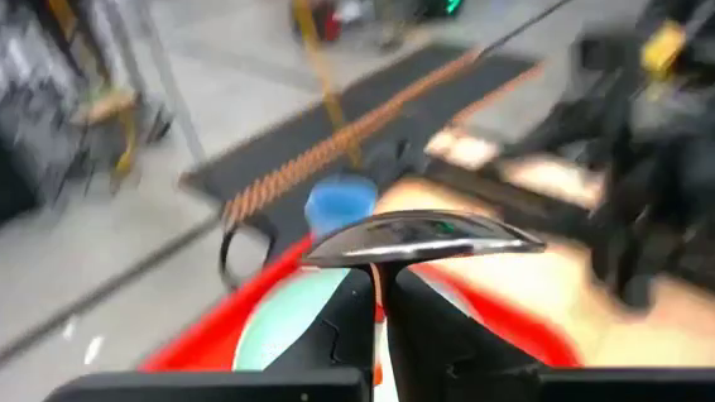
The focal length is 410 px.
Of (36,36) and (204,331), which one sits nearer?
(204,331)

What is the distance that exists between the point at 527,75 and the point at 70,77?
316.3 centimetres

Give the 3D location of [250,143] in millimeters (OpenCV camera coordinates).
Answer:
(-674, -361, 2570)

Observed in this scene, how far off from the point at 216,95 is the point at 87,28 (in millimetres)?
943

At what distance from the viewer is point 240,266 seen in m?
1.757

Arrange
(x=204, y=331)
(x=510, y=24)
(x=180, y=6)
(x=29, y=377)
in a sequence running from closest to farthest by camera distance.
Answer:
1. (x=204, y=331)
2. (x=29, y=377)
3. (x=510, y=24)
4. (x=180, y=6)

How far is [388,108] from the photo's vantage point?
2.761 m

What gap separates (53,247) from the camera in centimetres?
195.1

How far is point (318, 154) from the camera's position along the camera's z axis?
7.879 ft

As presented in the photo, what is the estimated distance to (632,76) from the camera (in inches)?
9.58

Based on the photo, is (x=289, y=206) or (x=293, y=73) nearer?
(x=289, y=206)

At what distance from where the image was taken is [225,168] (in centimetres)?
236.5

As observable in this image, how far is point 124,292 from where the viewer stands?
5.537ft

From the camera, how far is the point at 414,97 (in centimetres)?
285.3

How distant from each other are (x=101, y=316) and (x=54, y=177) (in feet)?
4.470

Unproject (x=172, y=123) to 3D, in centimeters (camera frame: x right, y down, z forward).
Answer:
(-133.7, -56.0, 291.9)

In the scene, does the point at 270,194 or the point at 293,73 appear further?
the point at 293,73

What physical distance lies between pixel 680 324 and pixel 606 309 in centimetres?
7.1

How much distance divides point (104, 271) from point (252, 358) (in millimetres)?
1759

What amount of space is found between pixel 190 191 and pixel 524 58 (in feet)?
8.781

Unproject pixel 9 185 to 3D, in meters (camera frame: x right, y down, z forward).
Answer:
(-1.841, -0.084, 2.091)

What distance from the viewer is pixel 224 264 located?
1765mm

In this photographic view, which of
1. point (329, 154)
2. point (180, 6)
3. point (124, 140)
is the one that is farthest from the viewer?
point (180, 6)
